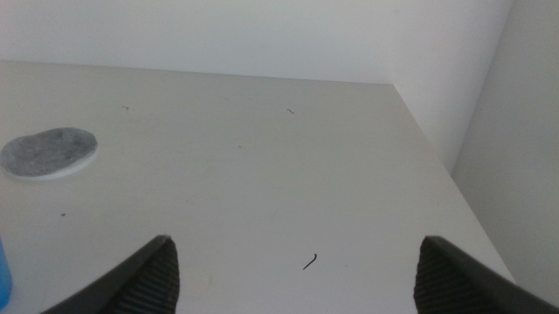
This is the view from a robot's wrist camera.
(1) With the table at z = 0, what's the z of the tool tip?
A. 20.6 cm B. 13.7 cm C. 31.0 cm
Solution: B. 13.7 cm
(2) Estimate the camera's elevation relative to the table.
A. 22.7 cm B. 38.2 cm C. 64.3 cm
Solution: A. 22.7 cm
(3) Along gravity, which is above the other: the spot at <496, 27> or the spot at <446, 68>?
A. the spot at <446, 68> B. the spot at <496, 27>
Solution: B. the spot at <496, 27>
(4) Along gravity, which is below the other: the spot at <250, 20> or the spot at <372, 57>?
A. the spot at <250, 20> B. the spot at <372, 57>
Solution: B. the spot at <372, 57>
